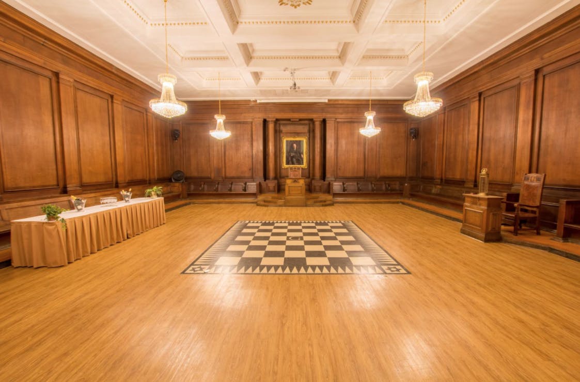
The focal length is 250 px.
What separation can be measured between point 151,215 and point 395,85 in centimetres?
838

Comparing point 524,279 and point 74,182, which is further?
point 74,182

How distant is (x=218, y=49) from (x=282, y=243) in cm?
526

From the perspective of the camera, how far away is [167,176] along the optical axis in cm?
1028

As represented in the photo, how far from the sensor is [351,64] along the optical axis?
6.82m

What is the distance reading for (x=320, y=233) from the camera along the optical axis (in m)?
5.55

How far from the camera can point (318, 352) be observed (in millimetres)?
1935

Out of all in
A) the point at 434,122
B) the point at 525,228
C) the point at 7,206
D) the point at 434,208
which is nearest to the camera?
the point at 7,206

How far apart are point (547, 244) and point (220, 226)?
627cm

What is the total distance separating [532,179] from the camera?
4.98m

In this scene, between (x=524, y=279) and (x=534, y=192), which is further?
(x=534, y=192)

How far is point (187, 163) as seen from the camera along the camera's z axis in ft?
35.7

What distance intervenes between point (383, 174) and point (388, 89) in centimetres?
349

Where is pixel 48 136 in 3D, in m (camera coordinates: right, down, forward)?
(-4.91, -1.11, 5.15)

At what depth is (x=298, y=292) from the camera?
9.46ft

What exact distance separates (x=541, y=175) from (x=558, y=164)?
0.59m

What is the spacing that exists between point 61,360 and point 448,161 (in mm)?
9990

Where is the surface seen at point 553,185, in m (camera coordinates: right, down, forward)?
(5.21, -0.11, 5.02)

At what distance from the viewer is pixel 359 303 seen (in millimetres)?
2648

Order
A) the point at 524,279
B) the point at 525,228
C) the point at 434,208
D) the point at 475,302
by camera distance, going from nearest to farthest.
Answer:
the point at 475,302 < the point at 524,279 < the point at 525,228 < the point at 434,208

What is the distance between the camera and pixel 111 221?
464 centimetres

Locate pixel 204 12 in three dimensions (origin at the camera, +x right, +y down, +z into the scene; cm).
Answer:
(-151, -317, 449)

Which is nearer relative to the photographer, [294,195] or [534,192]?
[534,192]
